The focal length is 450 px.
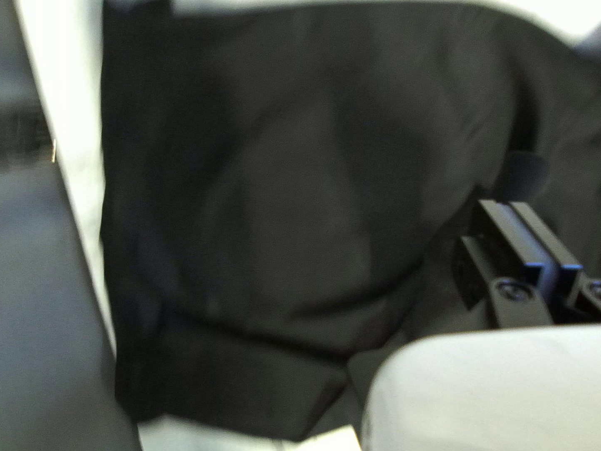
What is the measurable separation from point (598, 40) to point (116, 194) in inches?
17.33

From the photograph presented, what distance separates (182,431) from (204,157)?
33.5cm

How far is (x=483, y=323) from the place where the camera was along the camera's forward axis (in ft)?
0.346

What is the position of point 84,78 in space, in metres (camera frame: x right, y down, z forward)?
(-0.211, -0.144, 0.460)

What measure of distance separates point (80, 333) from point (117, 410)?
11.4cm

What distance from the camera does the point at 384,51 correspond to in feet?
1.169

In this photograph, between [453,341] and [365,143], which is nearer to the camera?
[453,341]

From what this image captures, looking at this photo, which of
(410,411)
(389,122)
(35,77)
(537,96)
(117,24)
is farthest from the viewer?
(35,77)

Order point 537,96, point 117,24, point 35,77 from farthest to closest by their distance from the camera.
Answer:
point 35,77 → point 117,24 → point 537,96

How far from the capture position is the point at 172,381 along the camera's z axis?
0.524 m

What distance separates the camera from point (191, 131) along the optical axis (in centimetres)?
43.5

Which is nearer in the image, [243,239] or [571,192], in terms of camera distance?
[571,192]

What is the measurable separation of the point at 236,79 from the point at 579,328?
1.211 ft

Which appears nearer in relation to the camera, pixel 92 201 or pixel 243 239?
pixel 243 239

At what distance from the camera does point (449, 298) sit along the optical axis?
39.0 centimetres

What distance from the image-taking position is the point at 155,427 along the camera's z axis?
0.562 m

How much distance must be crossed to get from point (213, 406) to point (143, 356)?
9.8 centimetres

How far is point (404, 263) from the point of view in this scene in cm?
39.1

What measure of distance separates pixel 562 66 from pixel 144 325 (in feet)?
1.523

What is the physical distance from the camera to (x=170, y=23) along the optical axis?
408 millimetres

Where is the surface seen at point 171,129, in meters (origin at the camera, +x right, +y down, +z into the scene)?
(-0.122, -0.091, 0.441)

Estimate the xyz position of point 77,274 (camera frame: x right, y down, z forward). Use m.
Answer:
(-0.257, 0.056, 0.535)

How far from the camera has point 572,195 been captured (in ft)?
1.079
